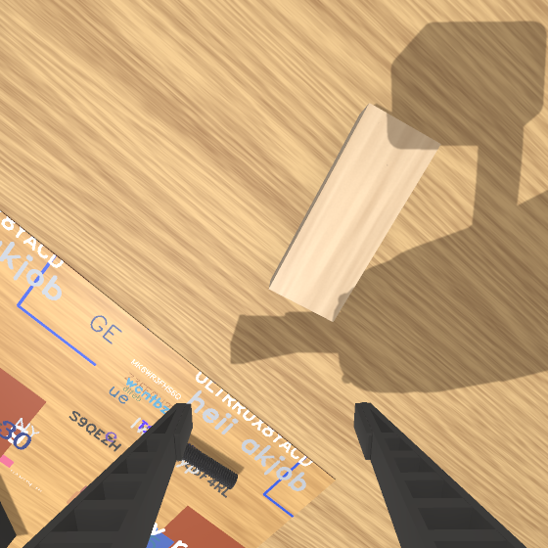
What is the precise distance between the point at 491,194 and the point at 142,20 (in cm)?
16.3

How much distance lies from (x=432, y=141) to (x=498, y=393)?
0.128 m

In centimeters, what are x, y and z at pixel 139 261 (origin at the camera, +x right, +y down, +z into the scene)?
(-6.4, -0.6, 15.4)

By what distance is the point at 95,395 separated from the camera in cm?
17.0

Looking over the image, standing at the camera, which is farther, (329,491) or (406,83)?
(329,491)

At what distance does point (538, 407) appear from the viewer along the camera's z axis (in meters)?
0.163

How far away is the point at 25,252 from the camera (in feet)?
0.506

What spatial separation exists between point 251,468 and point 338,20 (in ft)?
0.706

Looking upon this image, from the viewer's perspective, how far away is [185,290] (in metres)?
0.156

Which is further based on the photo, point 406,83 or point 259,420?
point 259,420

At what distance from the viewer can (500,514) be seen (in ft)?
0.584

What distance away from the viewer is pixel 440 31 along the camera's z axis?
0.129 metres

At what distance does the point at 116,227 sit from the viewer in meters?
0.151

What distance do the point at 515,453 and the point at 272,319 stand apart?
0.478 feet

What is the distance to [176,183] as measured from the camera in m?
0.145

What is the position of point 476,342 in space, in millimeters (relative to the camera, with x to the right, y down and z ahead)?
(98, 33, 157)
